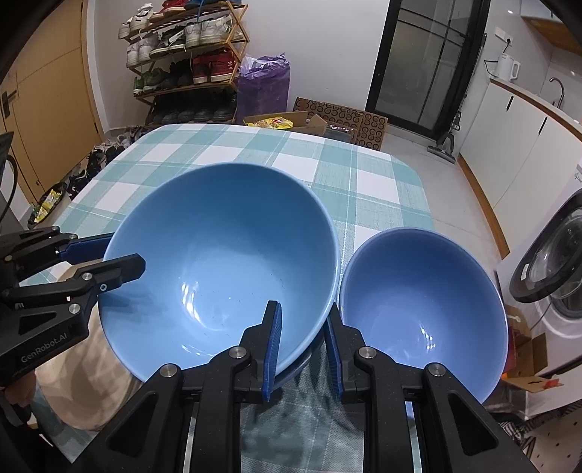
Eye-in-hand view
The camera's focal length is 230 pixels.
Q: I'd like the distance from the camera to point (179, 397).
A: 2.1 inches
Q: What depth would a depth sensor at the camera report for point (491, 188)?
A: 41.1 inches
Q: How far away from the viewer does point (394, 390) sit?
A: 2.0 inches
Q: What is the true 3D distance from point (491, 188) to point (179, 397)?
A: 66.7 inches
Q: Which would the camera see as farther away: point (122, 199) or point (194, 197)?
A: point (122, 199)
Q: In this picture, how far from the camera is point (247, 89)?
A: 32.3 inches
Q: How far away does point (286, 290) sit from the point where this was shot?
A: 7.3 inches
